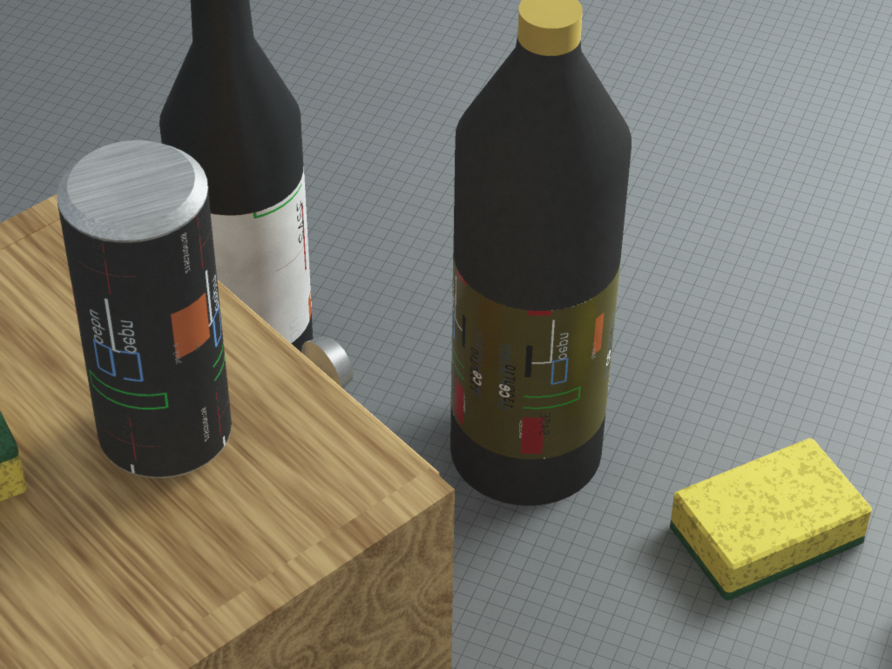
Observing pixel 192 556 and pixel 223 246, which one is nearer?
pixel 192 556

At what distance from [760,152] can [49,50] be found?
1.658ft

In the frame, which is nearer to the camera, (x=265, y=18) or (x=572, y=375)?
(x=572, y=375)

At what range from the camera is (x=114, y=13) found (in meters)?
1.45

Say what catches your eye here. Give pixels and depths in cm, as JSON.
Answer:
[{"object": "bottle", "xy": [536, 265], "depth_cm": 99.8}]

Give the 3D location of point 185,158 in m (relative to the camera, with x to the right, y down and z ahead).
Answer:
(-0.093, -0.063, 0.714)

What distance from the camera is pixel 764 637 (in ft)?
3.50

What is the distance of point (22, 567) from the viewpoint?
29.66 inches

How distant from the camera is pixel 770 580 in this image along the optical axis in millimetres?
1091

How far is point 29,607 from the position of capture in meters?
0.74

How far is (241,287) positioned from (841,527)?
35.5 cm

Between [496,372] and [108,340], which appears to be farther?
[496,372]

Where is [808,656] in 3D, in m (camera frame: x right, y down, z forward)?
(0.192, 0.170, 1.060)

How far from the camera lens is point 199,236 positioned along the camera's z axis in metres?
0.71

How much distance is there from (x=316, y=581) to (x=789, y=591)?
1.366 ft

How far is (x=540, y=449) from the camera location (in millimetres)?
1096

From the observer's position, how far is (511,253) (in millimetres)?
996

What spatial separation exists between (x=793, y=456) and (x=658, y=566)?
3.91 inches
